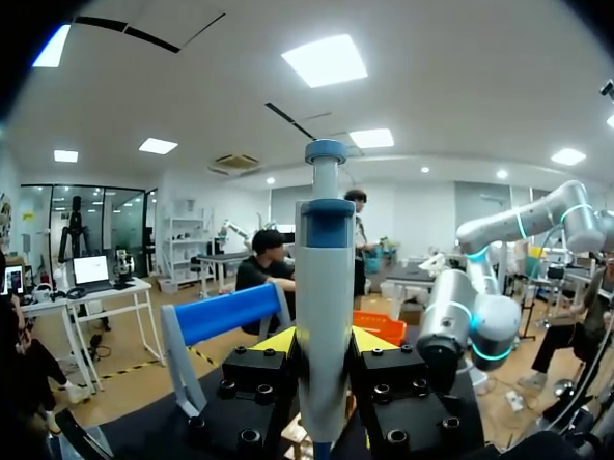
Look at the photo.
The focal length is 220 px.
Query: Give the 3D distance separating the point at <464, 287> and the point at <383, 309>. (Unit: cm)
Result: 297.4 centimeters
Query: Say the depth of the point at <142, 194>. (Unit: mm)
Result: 4604 millimeters
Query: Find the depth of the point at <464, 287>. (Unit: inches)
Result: 13.3 inches
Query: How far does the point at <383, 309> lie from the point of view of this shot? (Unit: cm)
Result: 298.8 centimeters
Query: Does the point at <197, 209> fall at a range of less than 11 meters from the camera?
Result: yes
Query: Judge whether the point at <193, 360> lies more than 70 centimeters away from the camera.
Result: yes
